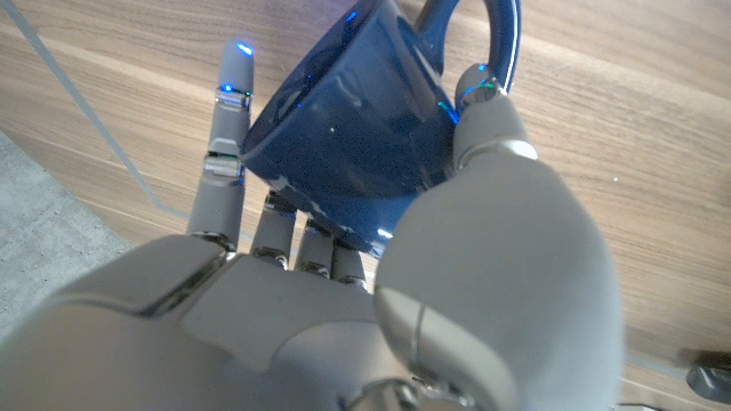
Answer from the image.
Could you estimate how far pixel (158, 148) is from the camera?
32.9 cm or so.
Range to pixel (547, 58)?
The camera is 15.6 cm from pixel (547, 58).
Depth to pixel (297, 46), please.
Depth: 18.9 cm.
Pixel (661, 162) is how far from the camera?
Its depth is about 18.4 cm.
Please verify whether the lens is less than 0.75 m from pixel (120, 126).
Yes.
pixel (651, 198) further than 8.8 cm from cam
Yes.
